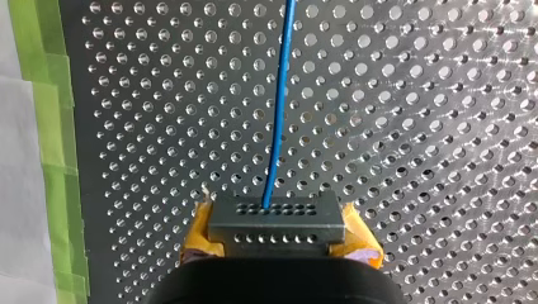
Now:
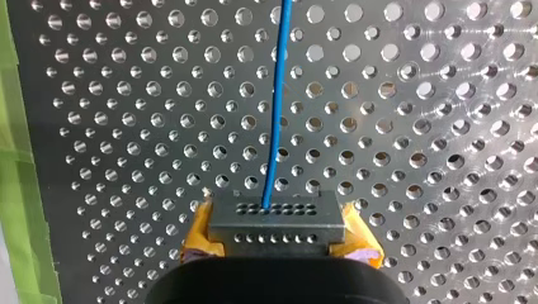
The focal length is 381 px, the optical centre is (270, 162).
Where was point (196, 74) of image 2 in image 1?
[200, 122]
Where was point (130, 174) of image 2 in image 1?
[149, 188]
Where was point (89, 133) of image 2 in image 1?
[121, 157]
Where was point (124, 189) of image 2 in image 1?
[145, 198]
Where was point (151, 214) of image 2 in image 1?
[163, 217]
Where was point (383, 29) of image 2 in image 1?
[326, 103]
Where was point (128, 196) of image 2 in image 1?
[147, 204]
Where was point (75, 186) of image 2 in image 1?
[107, 194]
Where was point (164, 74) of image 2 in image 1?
[178, 120]
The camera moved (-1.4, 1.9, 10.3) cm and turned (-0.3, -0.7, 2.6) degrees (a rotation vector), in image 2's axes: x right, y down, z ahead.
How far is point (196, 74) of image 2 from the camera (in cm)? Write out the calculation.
Same point in image 1: (200, 122)
Lens distortion: small
With the camera's turn undone = (200, 122) rotated by (0.3, 0.7, -2.6) degrees = (203, 123)
Disparity in y = 123 − 74 = 49 px
Pixels from centre = 123 − 162 = -39 px
Depth = (focal length × move down − pixels from centre × move ahead) / disparity = (381 × 1.9 − (-39) × 10.3) / 49 = (723.9 − (-401.7)) / 49 = 1125.6 / 49 = 23.0 cm
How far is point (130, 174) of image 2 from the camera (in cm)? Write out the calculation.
Same point in image 1: (149, 188)
Lens distortion: small
With the camera's turn undone = (149, 188) rotated by (0.3, 0.7, -2.6) degrees = (155, 191)
Disparity in x = 155 − 130 = 25 px
Pixels from centre = 155 − 270 = -115 px
Depth = (focal length × move right − pixels from centre × move ahead) / disparity = (381 × (-1.4) − (-115) × 10.3) / 25 = (-533.4 − (-1184.5)) / 25 = 651.1 / 25 = 26.0 cm
